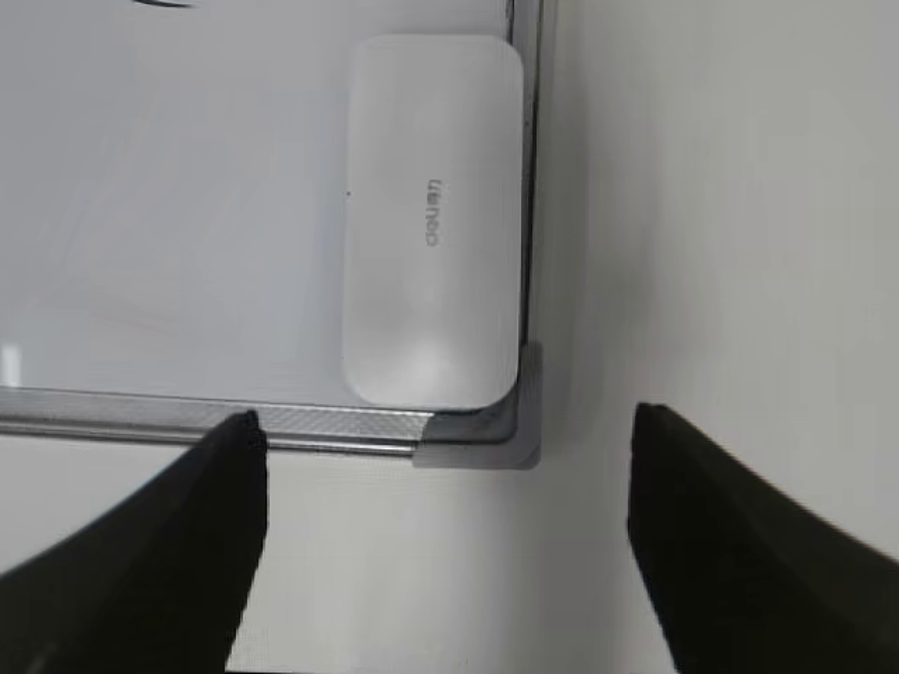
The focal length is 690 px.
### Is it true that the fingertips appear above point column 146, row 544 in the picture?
Yes.

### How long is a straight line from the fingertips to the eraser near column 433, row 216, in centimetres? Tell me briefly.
13.2 centimetres, roughly.

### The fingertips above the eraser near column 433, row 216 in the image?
No.

